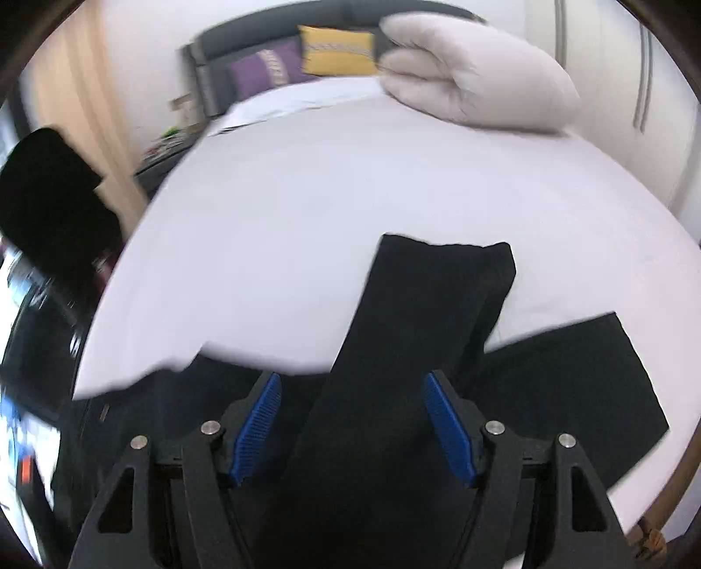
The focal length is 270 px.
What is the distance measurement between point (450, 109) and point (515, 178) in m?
0.447

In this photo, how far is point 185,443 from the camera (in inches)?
2.45

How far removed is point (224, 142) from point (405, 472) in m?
1.185

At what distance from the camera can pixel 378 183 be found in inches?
18.71

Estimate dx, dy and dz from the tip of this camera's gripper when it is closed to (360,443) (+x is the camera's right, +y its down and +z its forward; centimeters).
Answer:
(0.7, 6.2, 4.2)

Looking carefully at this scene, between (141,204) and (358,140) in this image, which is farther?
(141,204)

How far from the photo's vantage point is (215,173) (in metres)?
0.654

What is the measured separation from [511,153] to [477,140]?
0.110 meters

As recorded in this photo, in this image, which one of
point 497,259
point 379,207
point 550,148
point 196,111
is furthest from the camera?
point 196,111

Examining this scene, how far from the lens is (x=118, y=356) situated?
1.016 ft

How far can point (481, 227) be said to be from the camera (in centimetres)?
36.6

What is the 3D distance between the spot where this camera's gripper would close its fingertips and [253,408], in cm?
5.6

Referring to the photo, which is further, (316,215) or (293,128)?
(293,128)

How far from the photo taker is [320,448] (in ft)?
0.559

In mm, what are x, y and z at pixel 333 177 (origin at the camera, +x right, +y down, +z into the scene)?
(-31, -258, 510)

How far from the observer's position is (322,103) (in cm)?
105.4

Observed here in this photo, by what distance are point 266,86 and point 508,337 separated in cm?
162.2

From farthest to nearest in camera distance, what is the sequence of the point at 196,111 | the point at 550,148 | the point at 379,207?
the point at 196,111 > the point at 550,148 > the point at 379,207

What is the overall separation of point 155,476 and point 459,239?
0.398 metres

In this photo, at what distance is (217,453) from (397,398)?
150mm

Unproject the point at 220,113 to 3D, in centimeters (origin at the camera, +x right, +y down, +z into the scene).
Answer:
(-88.2, -130.8, 135.2)

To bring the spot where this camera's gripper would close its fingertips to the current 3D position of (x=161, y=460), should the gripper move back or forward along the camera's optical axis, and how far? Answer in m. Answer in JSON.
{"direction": "back", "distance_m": 0.073}

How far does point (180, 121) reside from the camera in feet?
4.724

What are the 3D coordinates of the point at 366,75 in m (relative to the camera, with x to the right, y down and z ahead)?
(0.108, -1.402, 1.214)

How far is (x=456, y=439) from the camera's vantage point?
0.074m

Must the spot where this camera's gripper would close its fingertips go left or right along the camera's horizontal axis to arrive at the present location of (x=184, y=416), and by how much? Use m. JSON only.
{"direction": "left", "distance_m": 0.148}
